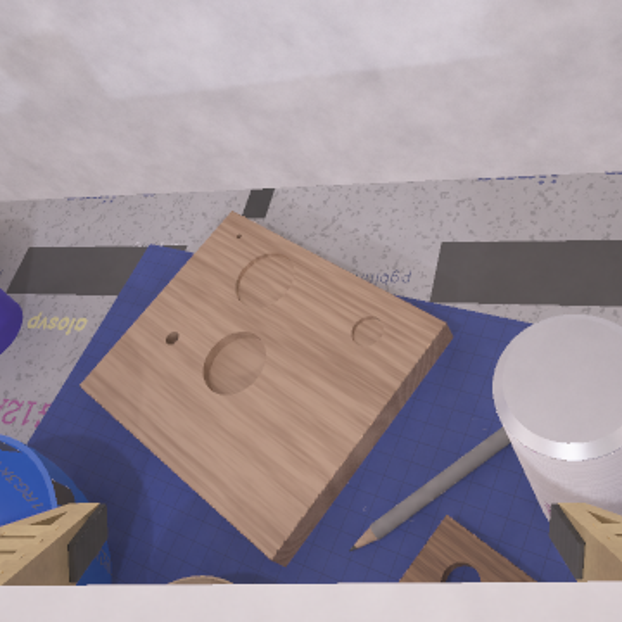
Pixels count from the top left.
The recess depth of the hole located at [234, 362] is 0.008m.
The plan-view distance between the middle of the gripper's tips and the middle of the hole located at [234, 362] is 0.225m.
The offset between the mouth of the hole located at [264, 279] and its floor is 0.004m.
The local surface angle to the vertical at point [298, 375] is 90°.
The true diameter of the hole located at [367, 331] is 0.020m.
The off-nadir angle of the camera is 39°.
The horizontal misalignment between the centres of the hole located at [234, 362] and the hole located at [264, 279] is 0.060m.
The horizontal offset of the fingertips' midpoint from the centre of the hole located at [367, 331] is 0.183m.
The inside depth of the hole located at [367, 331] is 0.004m.
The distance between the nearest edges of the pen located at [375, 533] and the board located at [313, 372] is 0.026m.
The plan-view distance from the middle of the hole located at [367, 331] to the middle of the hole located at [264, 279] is 0.087m.
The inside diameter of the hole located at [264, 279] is 0.042m.
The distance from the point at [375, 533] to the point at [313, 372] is 0.098m.
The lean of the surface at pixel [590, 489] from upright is 0°.
